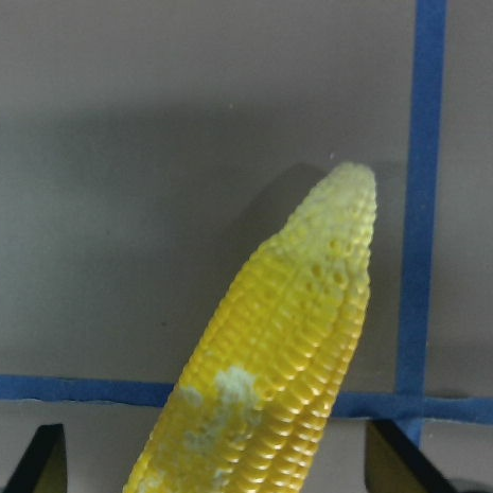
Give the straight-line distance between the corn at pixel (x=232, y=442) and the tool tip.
2.0cm

